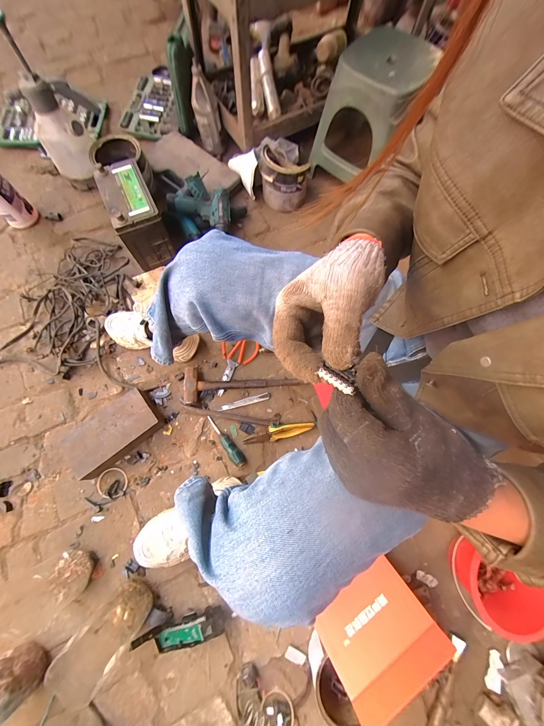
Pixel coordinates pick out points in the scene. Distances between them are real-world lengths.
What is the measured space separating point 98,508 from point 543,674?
1.04m

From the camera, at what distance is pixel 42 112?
0.67 meters

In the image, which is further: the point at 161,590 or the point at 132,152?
the point at 132,152

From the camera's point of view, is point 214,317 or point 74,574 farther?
point 74,574

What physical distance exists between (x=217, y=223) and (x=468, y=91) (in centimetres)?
78.2

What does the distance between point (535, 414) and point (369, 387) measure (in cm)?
12.9

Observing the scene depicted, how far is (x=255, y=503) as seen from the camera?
0.29 meters

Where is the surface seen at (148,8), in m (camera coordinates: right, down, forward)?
(-0.468, -1.344, 1.029)

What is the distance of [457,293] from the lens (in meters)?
0.25

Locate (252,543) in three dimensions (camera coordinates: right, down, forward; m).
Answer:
(-0.018, 0.168, 0.252)

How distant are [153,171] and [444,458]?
3.494 ft

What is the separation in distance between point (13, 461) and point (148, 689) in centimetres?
59.7

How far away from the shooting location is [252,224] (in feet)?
3.04

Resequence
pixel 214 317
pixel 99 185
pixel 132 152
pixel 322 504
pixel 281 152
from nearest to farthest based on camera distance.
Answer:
pixel 322 504
pixel 214 317
pixel 99 185
pixel 132 152
pixel 281 152

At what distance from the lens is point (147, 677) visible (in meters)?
0.58

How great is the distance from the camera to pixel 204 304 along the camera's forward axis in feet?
1.28

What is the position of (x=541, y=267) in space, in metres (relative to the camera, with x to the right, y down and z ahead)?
(0.186, -0.066, 0.187)

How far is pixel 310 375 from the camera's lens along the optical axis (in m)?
0.20

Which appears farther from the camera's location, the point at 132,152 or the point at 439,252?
the point at 132,152

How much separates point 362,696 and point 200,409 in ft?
2.09

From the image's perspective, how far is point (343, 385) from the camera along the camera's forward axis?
18.3 centimetres

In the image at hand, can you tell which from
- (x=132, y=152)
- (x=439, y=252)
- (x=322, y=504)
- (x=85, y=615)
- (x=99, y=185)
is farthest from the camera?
(x=132, y=152)

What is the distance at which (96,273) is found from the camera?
0.78m
